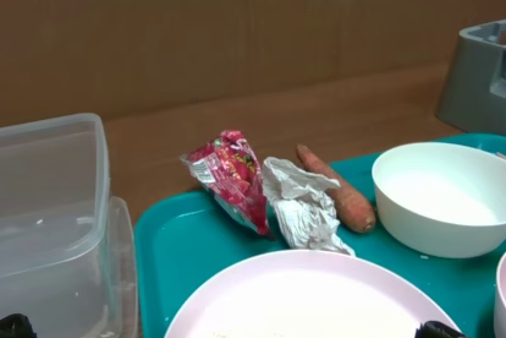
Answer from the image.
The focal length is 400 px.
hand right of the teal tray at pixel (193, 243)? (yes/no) Yes
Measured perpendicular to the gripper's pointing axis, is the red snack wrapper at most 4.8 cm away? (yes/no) No
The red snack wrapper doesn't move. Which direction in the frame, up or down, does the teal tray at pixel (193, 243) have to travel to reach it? up
